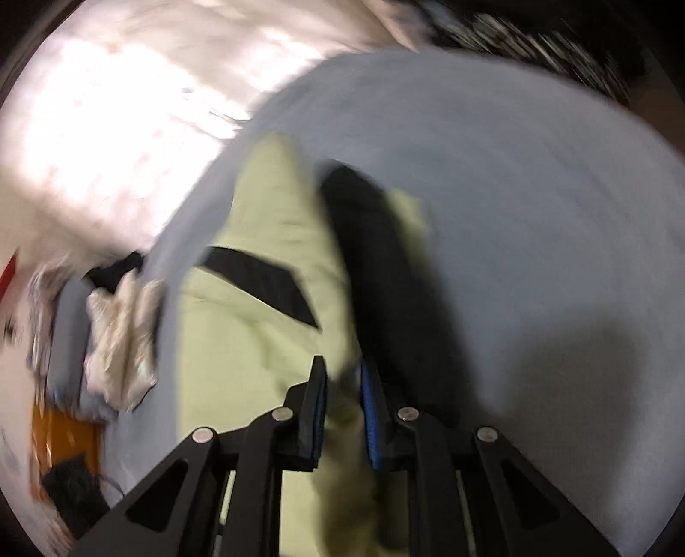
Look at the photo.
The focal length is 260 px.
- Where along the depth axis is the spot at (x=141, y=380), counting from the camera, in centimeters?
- Maybe 42.9 centimeters.
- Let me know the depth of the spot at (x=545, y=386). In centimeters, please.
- About 8.6 centimeters.
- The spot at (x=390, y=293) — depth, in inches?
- 6.2 inches, roughly.
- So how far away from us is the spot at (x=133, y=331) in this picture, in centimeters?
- Maybe 47.7 centimeters.
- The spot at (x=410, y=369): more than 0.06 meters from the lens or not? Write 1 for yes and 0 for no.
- 1
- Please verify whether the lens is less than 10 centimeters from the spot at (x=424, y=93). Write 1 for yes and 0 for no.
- 0
